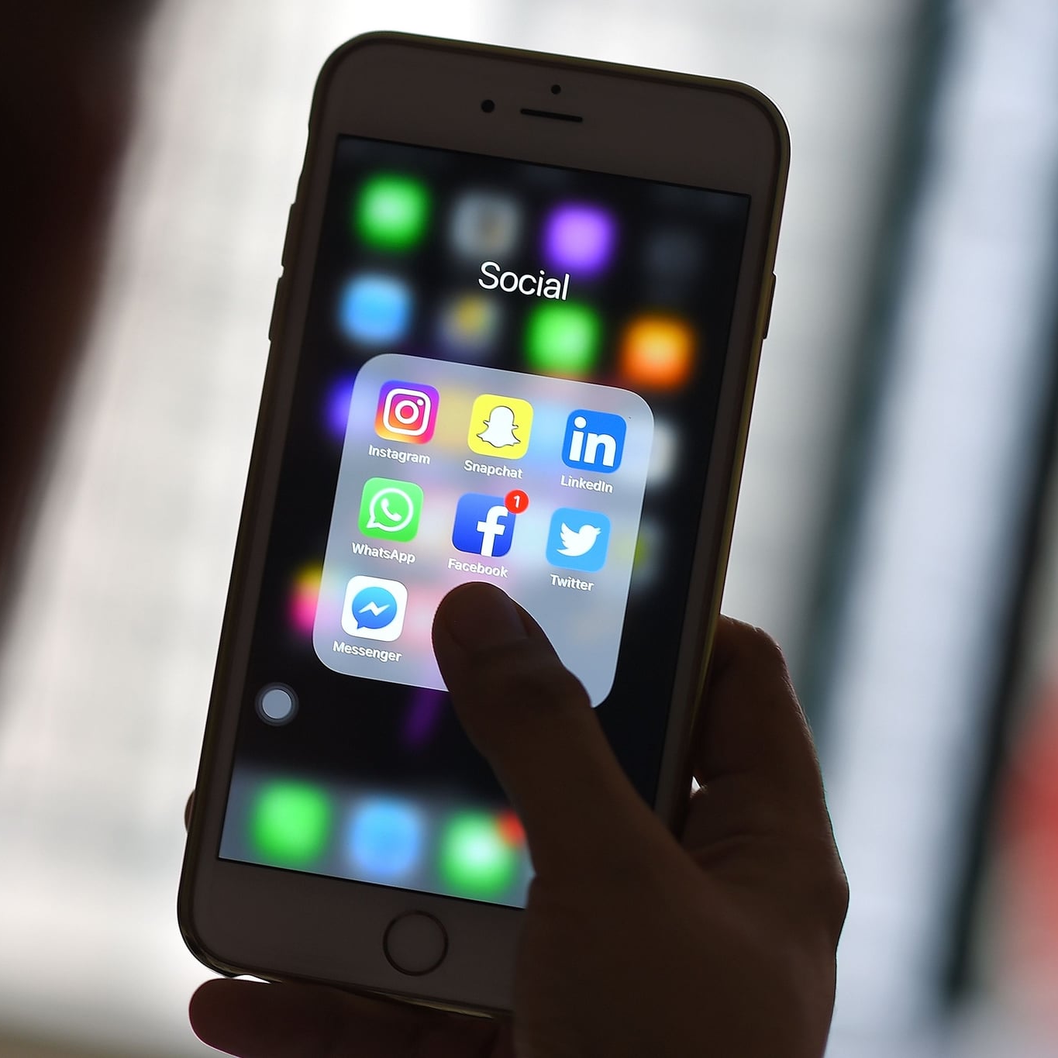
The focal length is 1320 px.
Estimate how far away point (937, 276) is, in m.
0.30
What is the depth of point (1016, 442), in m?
0.30
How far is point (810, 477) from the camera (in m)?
0.30
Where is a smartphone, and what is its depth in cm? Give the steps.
Location: (473, 454)
Edge pixels: (322, 977), (600, 65)
Size in the image = sqrt((600 - 322)^2 + (977 - 65)^2) = 953 px
Actual size ≈ 15.9 cm
Distance from the camera = focal length * actual size / size in the image = 1320 * 15.9 / 953 = 22.0 cm
